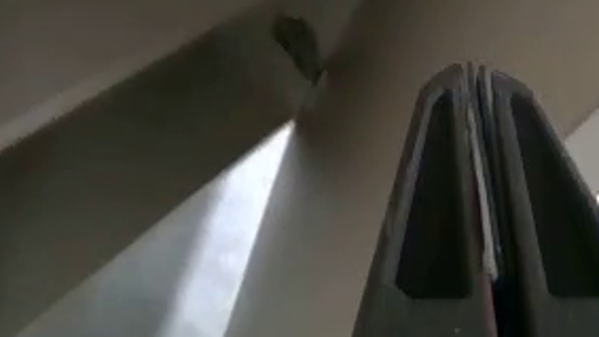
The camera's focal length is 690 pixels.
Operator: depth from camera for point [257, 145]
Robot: 74.4 centimetres
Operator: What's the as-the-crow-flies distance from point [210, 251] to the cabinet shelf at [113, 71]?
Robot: 39.2 centimetres
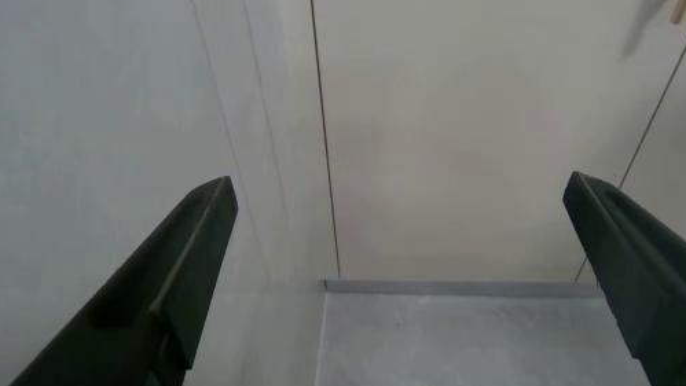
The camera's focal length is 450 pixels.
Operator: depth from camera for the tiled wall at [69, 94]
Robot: 15.5 centimetres
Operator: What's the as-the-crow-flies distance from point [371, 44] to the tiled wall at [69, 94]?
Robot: 35.6 centimetres
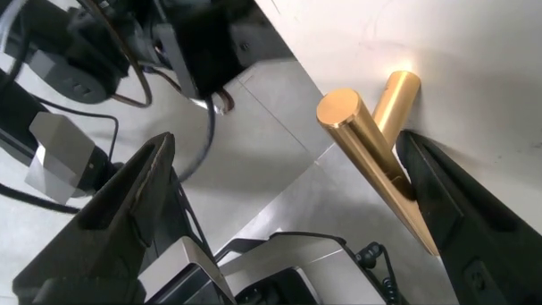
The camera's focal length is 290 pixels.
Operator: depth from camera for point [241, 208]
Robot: 104.0 centimetres
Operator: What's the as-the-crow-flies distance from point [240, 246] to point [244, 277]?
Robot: 8.9 centimetres
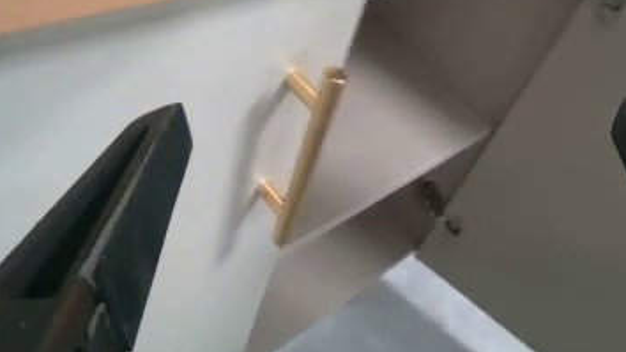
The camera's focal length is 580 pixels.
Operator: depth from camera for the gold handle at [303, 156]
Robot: 32.3 centimetres
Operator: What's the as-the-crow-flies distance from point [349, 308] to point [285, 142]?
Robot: 65.8 centimetres
